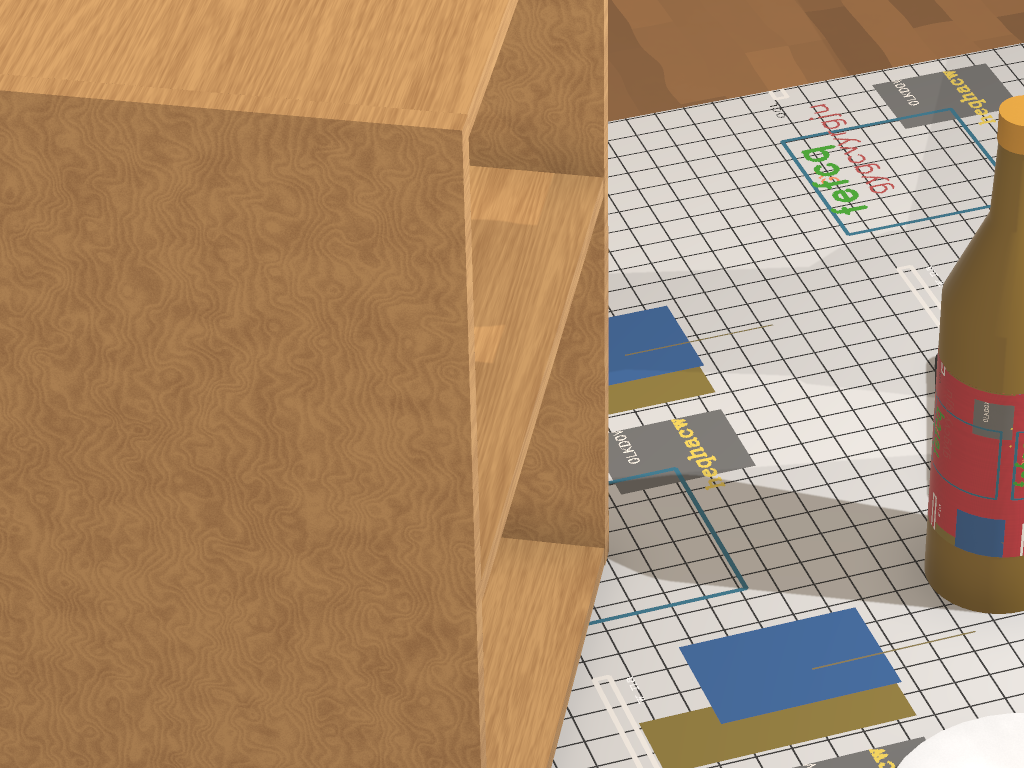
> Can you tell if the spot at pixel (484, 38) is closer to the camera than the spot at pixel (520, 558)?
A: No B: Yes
B
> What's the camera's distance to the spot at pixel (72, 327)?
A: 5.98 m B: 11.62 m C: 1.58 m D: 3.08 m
C
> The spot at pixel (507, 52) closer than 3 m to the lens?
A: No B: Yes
B
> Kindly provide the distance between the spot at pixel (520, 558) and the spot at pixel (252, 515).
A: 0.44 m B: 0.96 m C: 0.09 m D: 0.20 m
A
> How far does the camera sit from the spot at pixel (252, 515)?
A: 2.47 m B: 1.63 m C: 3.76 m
B
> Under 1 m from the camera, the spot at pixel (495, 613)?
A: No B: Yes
A
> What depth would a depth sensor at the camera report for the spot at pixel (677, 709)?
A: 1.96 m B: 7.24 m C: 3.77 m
A
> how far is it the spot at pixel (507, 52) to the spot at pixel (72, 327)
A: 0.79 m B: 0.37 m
B
